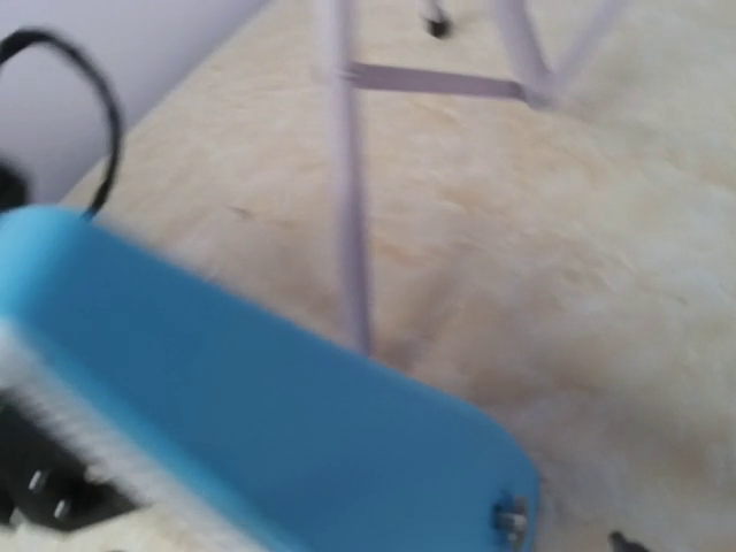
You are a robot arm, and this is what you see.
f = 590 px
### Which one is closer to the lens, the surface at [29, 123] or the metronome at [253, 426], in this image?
the metronome at [253, 426]

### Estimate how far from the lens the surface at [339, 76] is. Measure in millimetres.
approx. 213 millimetres

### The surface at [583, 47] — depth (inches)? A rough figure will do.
approx. 11 inches

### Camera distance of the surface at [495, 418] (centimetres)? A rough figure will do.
approx. 25 centimetres

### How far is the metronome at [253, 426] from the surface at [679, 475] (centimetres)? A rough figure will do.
approx. 17 centimetres

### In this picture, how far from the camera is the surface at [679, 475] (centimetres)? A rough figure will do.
approx. 20 centimetres

